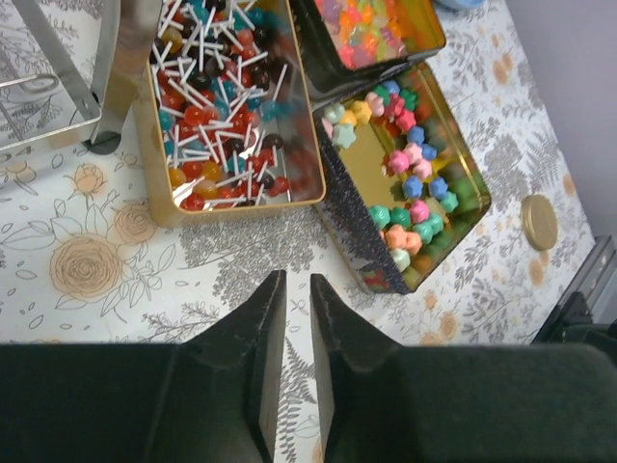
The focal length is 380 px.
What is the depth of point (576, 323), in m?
0.547
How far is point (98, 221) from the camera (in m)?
0.239
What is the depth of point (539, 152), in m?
0.602
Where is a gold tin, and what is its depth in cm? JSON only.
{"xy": [301, 166], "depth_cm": 30.1}
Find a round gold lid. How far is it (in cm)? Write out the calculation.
Location: (538, 217)
Edge pixels: (539, 195), (539, 250)
Size in pixels = 250 - 195 = 55 px
Actual size ≈ 8.3 cm
Depth = focal length · actual size / size in pixels = 380 · 8.3 / 55 = 57.3 cm
